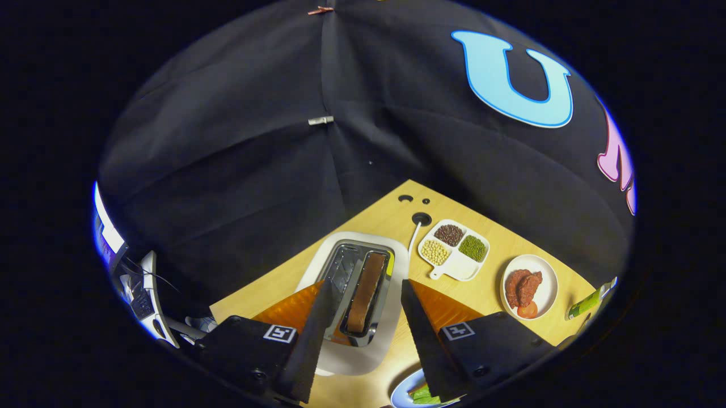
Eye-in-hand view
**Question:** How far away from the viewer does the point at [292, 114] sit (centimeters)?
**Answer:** ~55.6 centimeters

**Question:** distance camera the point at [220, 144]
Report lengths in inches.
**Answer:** ~16.3 inches

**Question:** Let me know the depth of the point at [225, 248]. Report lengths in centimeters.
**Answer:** ~57.9 centimeters

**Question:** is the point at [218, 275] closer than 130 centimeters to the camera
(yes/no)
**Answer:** yes

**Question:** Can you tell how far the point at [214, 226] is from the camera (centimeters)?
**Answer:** ~52.2 centimeters

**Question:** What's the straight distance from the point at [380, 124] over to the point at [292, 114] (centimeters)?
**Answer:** ~33.2 centimeters

